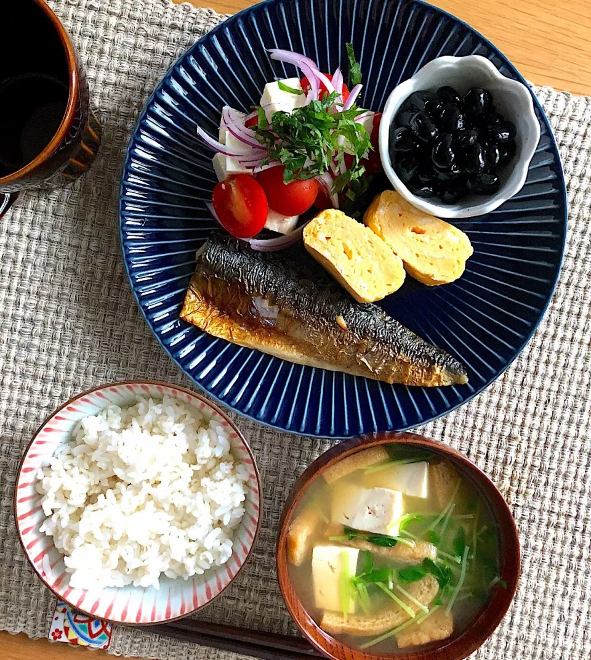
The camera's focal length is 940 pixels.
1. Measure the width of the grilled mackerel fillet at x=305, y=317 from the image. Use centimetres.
Roughly 4.8 cm
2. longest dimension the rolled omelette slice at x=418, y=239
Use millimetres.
Roughly 57 mm
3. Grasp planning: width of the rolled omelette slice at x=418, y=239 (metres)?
Roughly 0.027 m
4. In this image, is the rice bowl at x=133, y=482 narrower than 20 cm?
Yep
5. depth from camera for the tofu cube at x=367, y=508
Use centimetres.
Roughly 46.6 cm
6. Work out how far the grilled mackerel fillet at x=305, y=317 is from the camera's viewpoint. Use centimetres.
Roughly 47.6 cm
